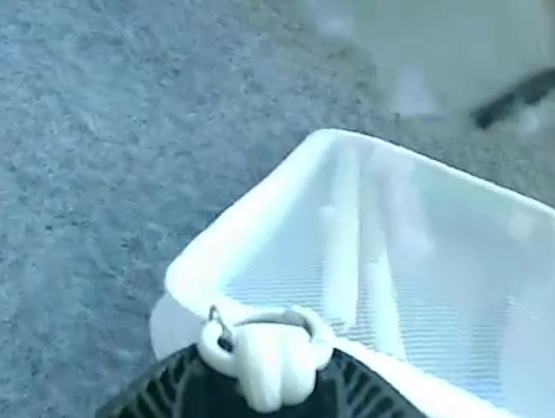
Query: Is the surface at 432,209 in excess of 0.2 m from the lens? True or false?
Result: True
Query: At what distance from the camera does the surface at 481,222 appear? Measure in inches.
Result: 12.8 in
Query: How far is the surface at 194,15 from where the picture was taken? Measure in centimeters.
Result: 37.5 cm
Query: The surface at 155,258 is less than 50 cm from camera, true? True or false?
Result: True
